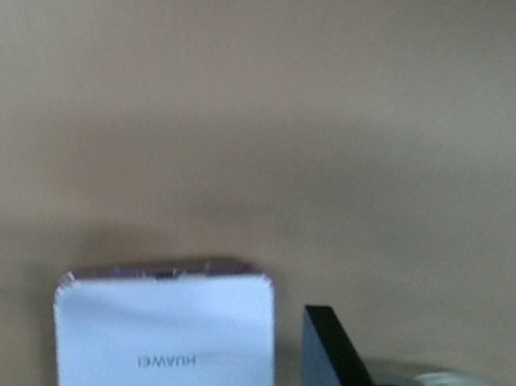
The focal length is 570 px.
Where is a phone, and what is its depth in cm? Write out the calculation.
Pixel: (162, 360)
Opposite edges: (56, 361), (274, 361)
Apparent size = 274 - 56 = 218 px
Real size: about 7.4 cm
Distance = focal length * real size / apparent size = 570 * 7.4 / 218 = 19.3 cm
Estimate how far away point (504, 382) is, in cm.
21.8
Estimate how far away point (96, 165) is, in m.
0.196
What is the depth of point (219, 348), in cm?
19.4
